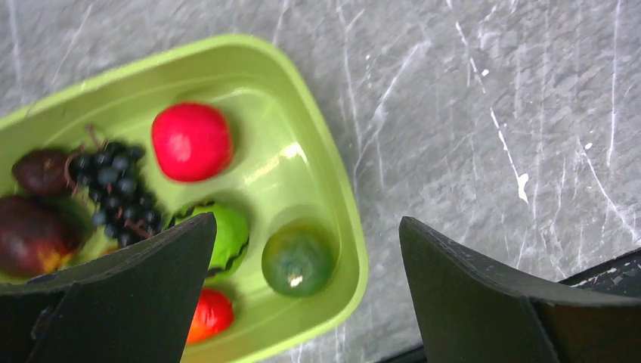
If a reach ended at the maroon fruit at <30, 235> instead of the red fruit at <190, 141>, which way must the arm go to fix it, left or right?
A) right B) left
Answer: A
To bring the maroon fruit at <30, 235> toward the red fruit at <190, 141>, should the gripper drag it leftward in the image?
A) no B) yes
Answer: A
